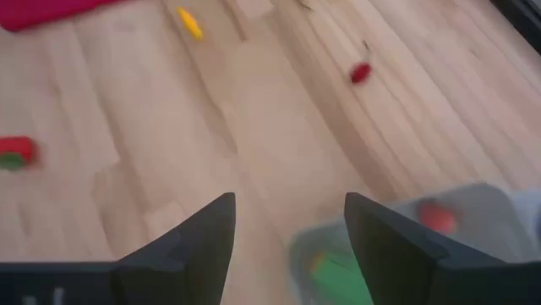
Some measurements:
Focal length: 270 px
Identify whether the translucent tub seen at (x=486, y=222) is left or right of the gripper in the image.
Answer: It's right for the translucent tub seen at (x=486, y=222).
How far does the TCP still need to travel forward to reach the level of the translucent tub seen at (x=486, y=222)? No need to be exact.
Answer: Around 13 cm to go.
